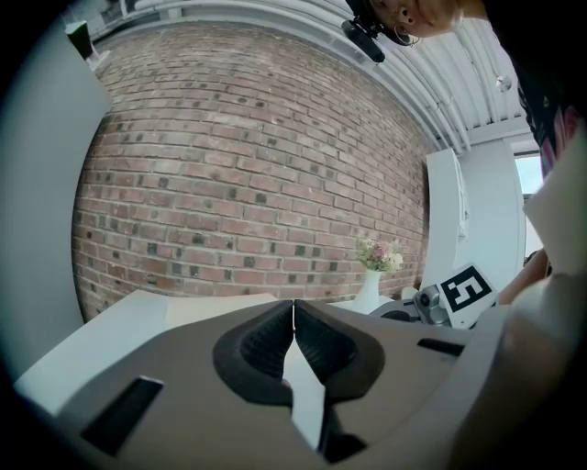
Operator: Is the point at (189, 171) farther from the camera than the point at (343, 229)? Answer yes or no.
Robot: No
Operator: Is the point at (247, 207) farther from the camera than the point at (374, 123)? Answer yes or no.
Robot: No
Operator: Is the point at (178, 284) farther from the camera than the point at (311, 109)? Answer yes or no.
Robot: No
